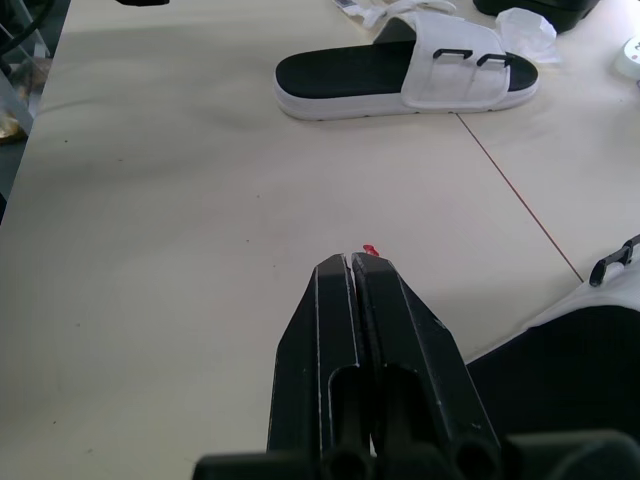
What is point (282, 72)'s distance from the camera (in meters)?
0.33

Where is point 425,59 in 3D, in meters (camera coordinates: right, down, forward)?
(0.082, -0.146, 0.311)

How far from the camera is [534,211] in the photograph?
276 millimetres

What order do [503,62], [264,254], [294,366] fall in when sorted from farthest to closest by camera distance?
[503,62] → [264,254] → [294,366]

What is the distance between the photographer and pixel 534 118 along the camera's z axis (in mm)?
331

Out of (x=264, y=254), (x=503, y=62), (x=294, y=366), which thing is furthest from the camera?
(x=503, y=62)

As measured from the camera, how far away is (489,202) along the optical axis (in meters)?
0.28

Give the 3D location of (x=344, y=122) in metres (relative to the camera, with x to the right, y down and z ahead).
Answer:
(0.017, -0.095, 0.310)

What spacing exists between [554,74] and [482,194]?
19.1cm

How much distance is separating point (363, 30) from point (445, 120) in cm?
15.5

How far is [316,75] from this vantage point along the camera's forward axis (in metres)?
0.33

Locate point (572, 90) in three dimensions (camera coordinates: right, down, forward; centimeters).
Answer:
(23.3, -14.2, 36.0)

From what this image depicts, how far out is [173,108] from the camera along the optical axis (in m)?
0.31

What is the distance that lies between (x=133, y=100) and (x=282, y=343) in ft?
1.05

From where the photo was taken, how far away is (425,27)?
1.051ft

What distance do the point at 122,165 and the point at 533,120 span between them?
329 mm

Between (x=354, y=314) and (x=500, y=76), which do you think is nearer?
(x=354, y=314)

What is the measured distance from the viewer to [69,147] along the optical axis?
0.28 m

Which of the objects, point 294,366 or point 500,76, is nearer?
point 294,366

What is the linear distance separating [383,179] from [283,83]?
0.12 metres

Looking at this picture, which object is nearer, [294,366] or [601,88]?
[294,366]

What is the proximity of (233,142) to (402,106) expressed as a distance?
5.49 inches

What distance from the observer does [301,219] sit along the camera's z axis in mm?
251
